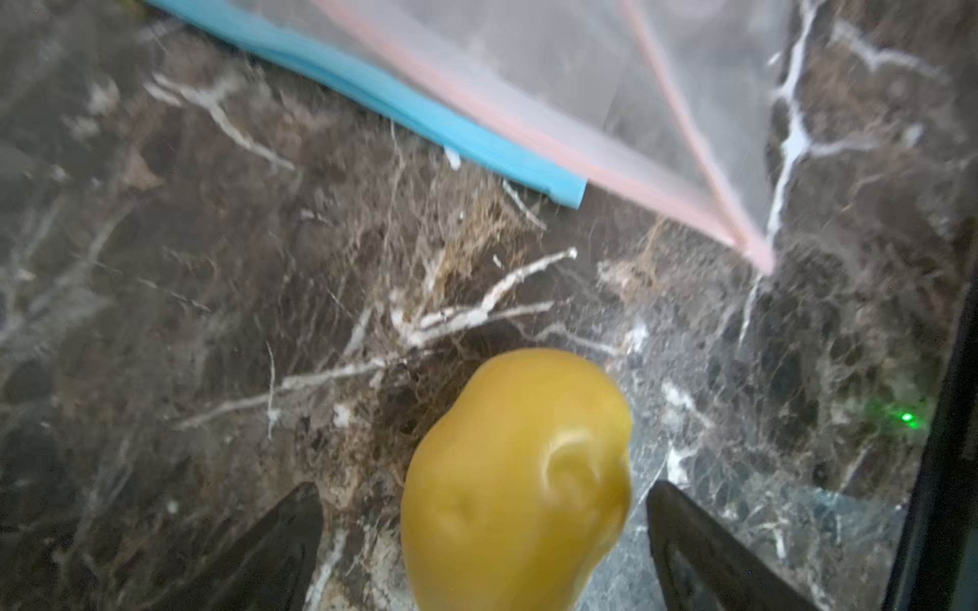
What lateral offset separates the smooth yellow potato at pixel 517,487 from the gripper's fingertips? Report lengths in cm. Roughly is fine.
1 cm right
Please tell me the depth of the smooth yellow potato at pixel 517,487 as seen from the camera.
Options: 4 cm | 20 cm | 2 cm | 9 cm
9 cm
